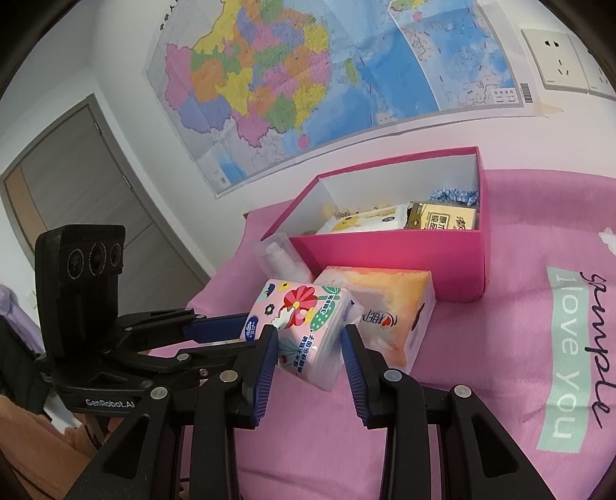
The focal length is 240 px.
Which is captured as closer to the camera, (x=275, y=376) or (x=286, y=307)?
(x=286, y=307)

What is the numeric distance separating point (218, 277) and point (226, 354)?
48.4cm

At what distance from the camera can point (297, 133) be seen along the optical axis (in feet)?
1.386

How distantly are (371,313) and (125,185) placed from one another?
62.37 inches

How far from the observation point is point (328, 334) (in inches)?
4.37

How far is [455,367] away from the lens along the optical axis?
0.161 metres

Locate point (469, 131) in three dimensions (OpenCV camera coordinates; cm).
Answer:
(22.8, -19.7, 23.9)

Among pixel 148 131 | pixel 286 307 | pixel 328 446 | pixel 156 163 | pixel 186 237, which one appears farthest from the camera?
pixel 186 237

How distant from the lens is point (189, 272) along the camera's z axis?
4.627 feet

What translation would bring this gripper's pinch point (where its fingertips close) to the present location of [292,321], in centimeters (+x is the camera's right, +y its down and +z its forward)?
(-1.0, -0.8, -0.3)

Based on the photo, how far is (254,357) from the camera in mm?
88

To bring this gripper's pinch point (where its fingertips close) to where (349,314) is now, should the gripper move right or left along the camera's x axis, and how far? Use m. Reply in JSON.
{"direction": "right", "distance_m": 0.020}

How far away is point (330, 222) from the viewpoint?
1.154ft

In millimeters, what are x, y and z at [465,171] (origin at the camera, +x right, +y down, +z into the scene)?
(210, -132, 251)

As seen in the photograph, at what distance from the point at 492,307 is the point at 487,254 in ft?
0.170

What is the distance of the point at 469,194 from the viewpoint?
9.05 inches

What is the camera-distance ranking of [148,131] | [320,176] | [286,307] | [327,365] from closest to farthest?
[327,365], [286,307], [320,176], [148,131]

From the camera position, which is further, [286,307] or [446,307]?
[446,307]

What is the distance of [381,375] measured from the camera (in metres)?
0.077

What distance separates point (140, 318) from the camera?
0.154 metres

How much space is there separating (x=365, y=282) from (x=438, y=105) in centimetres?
27.9

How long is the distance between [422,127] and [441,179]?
0.288ft

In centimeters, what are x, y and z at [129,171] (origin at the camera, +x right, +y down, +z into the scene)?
(-113.0, -61.1, 107.2)

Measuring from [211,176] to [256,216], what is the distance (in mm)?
257

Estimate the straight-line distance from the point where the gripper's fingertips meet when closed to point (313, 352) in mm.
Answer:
21

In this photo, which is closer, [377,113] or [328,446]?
[328,446]

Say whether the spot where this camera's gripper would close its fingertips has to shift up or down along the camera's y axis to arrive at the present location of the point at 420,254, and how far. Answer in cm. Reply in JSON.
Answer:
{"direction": "up", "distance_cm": 5.0}
